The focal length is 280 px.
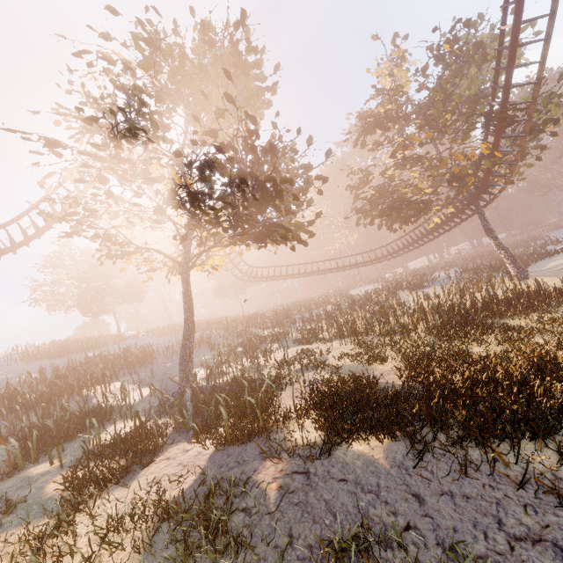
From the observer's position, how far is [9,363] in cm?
2898

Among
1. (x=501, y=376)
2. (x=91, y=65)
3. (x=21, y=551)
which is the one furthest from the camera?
(x=91, y=65)

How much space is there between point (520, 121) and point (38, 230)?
32271 mm

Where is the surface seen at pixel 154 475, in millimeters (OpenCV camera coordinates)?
(-3000, 4578, 6645)

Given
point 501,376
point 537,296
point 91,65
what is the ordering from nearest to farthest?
point 501,376 → point 91,65 → point 537,296

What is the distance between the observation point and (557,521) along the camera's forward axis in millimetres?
3398

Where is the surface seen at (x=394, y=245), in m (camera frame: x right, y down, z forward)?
(26.20, -8.26, 65.25)

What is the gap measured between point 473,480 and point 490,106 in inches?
835

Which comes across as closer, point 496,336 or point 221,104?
point 496,336

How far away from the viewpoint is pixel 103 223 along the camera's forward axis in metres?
48.8

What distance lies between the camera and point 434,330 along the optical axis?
13672 millimetres

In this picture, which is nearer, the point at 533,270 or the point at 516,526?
the point at 516,526

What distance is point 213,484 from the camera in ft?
19.1

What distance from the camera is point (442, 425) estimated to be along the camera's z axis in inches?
226

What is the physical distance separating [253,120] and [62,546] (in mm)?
10791

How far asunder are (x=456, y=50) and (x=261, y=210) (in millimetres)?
18046

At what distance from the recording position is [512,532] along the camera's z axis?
11.2 ft

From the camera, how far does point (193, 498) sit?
5.52 metres

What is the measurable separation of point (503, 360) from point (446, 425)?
4259 mm

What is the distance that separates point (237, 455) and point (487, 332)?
1072 cm

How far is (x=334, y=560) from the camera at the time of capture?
3486 mm

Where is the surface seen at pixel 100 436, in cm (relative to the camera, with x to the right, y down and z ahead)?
(-588, 505, 916)

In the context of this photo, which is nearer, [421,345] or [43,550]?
[43,550]
